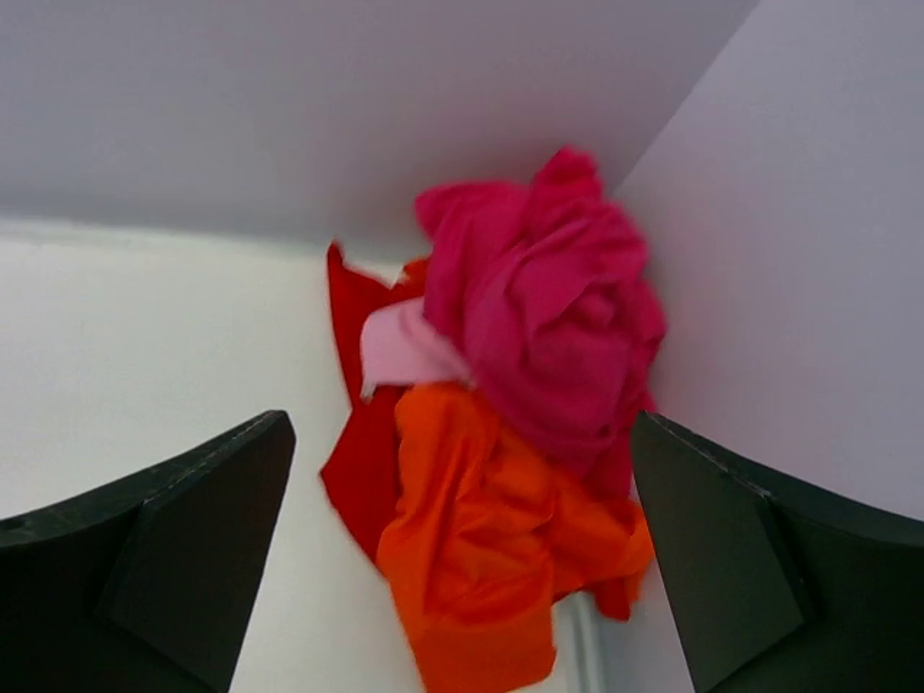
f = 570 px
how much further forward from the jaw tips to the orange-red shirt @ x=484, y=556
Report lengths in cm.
8.6cm
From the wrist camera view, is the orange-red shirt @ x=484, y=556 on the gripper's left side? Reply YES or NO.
NO
